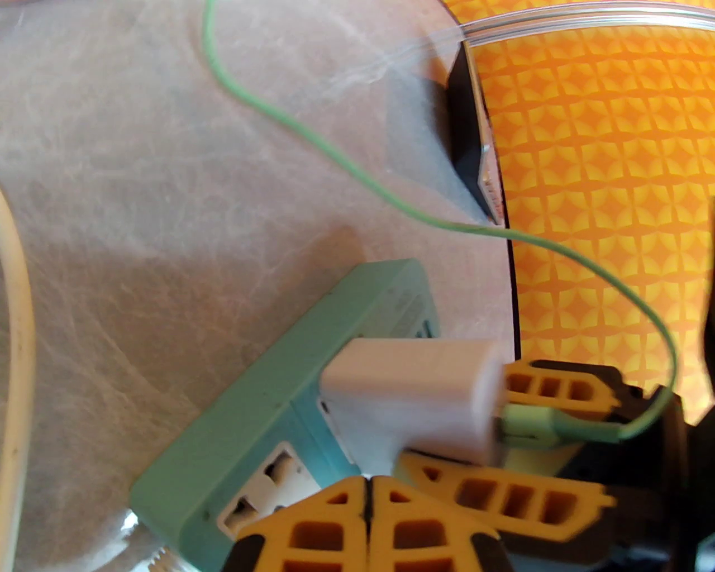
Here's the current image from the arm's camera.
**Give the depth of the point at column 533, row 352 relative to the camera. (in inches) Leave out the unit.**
21.7

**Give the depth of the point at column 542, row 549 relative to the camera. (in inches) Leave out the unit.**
2.5

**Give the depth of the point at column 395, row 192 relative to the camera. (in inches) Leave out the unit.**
8.9

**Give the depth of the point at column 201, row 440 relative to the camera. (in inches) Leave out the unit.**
3.8

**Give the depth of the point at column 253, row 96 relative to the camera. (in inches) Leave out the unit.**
5.2

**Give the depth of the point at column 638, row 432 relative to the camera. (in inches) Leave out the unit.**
3.4

